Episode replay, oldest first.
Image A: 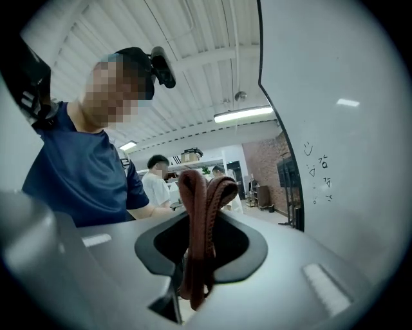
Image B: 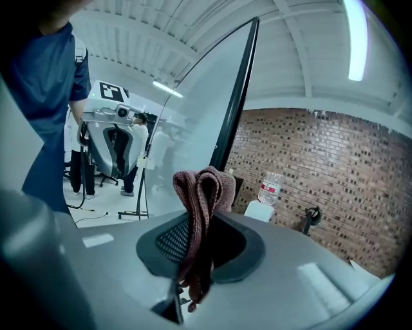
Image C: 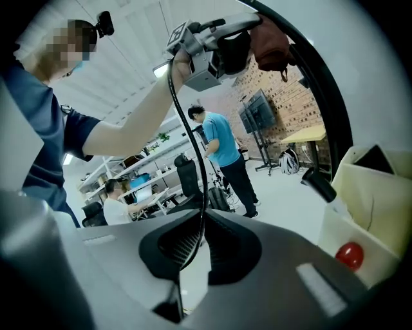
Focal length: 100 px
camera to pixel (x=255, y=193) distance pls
4.8 feet
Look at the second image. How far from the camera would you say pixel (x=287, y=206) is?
3.3 feet
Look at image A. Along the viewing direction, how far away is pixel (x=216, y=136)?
9.7 feet
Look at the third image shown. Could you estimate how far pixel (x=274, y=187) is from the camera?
4.4 feet
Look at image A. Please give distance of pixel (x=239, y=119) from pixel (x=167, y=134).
7.2 feet
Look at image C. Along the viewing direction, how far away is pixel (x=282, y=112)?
4.2 feet
